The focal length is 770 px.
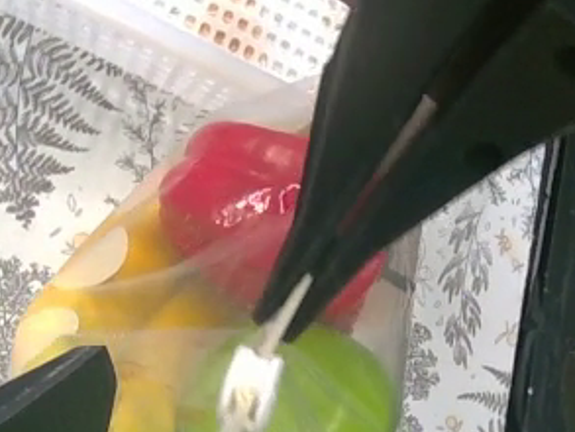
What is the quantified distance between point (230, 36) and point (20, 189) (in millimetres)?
156

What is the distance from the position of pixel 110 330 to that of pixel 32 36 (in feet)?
0.80

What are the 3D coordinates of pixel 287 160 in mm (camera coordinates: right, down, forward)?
(0, -18, 254)

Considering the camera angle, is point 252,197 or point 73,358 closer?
point 73,358

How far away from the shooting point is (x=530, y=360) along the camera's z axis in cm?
48.2

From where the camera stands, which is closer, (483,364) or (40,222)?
(40,222)

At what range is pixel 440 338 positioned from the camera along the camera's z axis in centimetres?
46.1

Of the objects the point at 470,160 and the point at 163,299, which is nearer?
the point at 470,160

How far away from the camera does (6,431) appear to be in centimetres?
10.6

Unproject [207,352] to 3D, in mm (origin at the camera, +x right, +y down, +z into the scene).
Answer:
(-23, 39, 219)

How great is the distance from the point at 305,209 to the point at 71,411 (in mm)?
72

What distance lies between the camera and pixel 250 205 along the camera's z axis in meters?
0.25

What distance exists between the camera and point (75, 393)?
133mm

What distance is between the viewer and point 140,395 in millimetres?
220

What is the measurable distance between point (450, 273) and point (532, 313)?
67 millimetres

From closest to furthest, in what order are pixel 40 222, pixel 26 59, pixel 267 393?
pixel 267 393, pixel 40 222, pixel 26 59

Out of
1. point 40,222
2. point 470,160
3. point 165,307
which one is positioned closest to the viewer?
point 470,160

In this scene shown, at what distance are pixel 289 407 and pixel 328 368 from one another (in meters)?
0.02

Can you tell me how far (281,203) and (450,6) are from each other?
4.67 inches

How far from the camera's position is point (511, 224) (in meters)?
0.51

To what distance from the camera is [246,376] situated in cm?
21.3

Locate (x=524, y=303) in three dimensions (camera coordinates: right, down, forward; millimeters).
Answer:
(156, 57, 494)

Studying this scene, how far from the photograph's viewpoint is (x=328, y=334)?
22.3 centimetres
